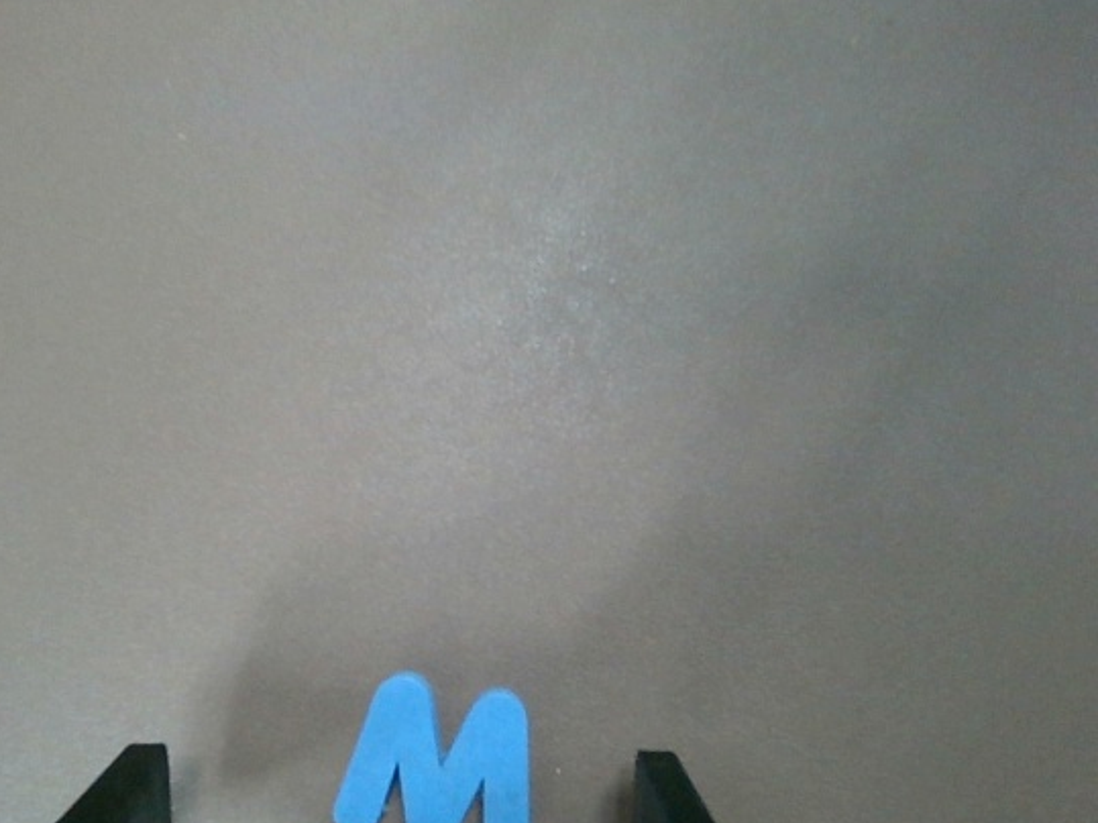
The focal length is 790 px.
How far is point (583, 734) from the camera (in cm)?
15.8
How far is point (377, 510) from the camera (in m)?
0.17
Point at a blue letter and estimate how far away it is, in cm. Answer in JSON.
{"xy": [398, 738], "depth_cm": 15.2}
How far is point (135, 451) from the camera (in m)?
0.17
